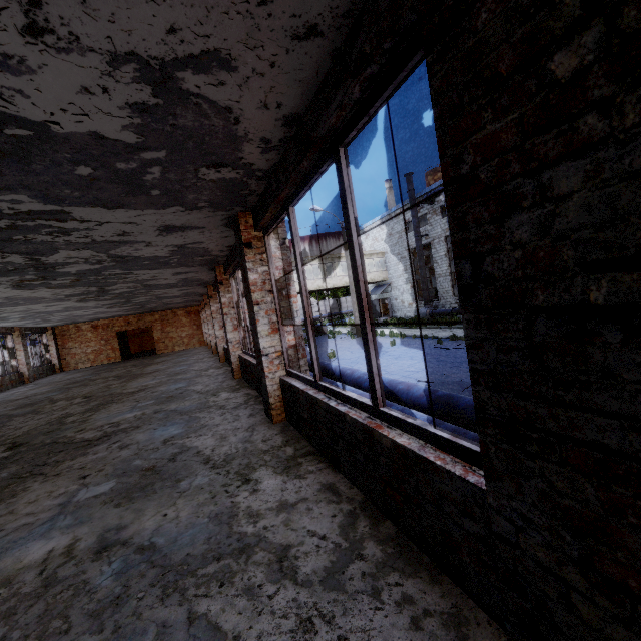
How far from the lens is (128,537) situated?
2.68 m

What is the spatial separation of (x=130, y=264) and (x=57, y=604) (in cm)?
630

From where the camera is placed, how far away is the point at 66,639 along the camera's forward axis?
184 centimetres

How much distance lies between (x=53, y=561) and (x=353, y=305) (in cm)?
2311

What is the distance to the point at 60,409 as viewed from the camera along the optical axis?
28.8 feet

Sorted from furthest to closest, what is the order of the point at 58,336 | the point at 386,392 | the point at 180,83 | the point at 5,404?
the point at 58,336
the point at 5,404
the point at 386,392
the point at 180,83

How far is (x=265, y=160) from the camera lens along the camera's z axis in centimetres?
326

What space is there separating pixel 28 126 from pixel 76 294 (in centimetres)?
961

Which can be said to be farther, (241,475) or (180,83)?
(241,475)

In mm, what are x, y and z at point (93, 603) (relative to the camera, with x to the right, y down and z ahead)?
(-1460, 1821, 2062)

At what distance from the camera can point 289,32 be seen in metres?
1.81

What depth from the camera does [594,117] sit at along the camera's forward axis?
2.40ft

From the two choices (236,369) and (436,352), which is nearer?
(236,369)

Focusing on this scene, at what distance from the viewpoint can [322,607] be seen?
1.78 meters

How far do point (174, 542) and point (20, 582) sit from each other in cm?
109

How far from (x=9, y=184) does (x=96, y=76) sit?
6.10 feet

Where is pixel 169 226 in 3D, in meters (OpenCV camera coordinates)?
(-2.29, -1.42, 4.86)

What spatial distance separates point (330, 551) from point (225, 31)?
3.22 m

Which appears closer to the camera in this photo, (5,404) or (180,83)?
(180,83)

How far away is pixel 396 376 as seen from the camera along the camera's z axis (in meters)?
11.3

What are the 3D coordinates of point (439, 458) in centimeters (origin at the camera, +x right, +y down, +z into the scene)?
(67, 78, 181)

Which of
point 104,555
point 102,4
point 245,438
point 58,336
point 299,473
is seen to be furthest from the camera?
point 58,336

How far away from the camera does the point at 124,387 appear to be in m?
10.8
